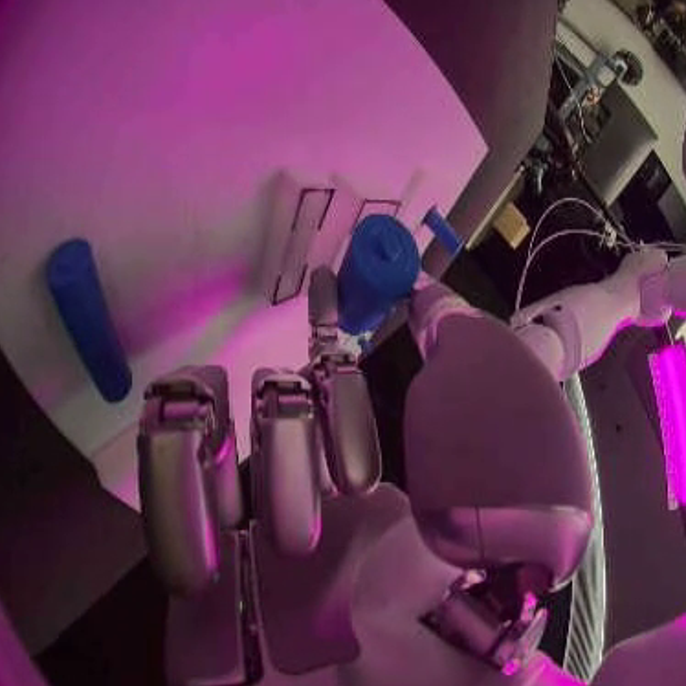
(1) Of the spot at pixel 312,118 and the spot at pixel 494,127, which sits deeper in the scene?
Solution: The spot at pixel 494,127.
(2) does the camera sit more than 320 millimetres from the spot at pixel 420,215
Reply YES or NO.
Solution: NO.
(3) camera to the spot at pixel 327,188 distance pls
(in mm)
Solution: 97 millimetres.
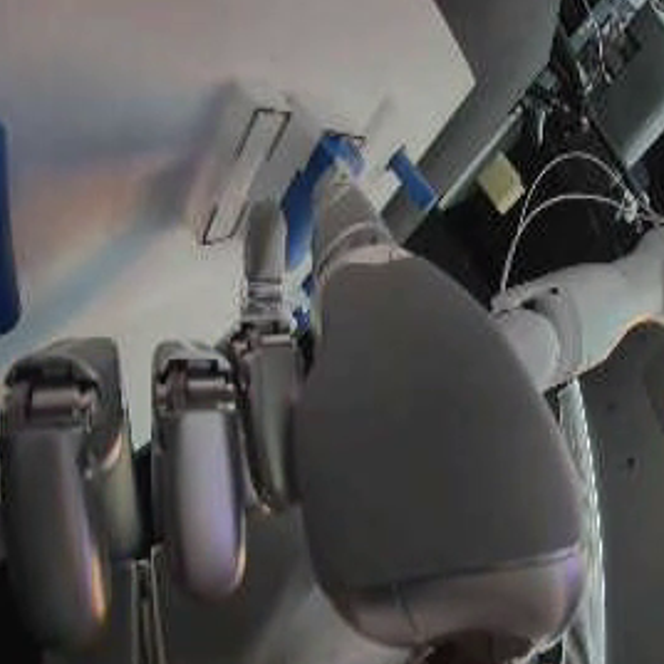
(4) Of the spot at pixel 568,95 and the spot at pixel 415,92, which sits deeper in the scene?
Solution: The spot at pixel 568,95.
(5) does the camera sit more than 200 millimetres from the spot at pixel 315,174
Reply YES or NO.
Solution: NO.
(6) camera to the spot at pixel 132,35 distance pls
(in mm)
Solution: 60 millimetres.
